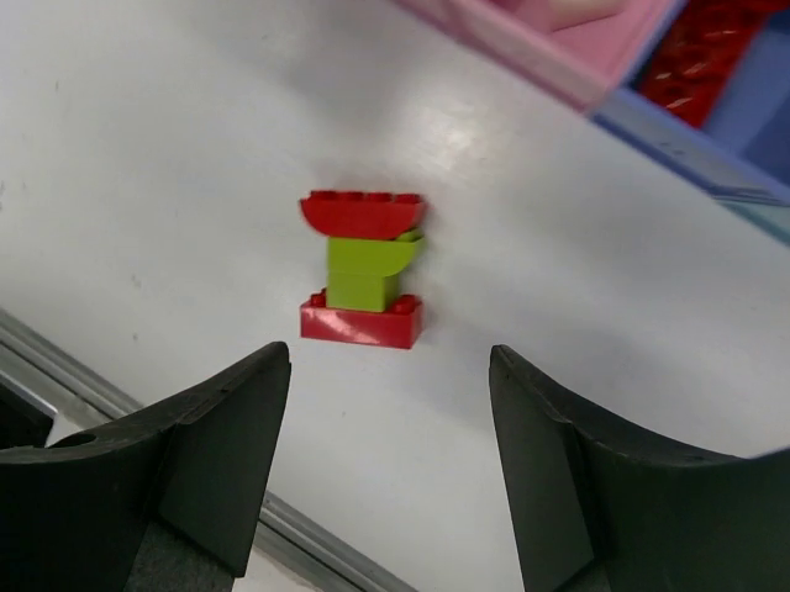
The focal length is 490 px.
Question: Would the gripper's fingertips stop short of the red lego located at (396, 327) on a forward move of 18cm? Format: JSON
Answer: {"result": false}

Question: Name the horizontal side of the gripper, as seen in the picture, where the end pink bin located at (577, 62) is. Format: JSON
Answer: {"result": "right"}

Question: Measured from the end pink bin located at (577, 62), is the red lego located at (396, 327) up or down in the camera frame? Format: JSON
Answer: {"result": "down"}

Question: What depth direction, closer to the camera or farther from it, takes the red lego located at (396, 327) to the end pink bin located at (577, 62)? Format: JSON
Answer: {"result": "closer"}

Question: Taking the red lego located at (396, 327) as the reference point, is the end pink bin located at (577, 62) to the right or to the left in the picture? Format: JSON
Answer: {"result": "right"}

